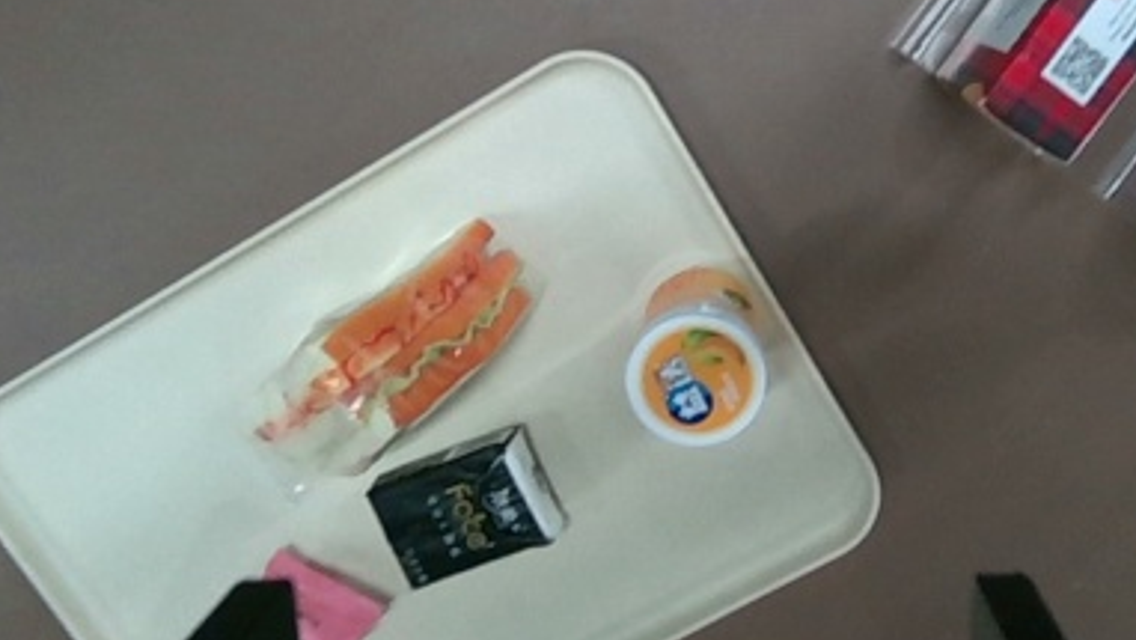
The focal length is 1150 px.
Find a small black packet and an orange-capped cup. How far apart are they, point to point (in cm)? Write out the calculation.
Small black packet: at (456, 510), depth ≈ 51.6 cm
Orange-capped cup: at (694, 370), depth ≈ 44.5 cm
Gap across the image ≈ 13.2 cm
Depth gap = 51.6 - 44.5 = 7.1 cm
Straight-line distance = sqrt(gap across the image^2 + depth gap^2) = sqrt(13.2^2 + 7.1^2) = 15.0 cm
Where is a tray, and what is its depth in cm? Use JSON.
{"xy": [105, 465], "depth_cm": 54.5}
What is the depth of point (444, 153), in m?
0.514
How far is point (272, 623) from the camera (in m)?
0.131
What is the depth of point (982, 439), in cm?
53.7
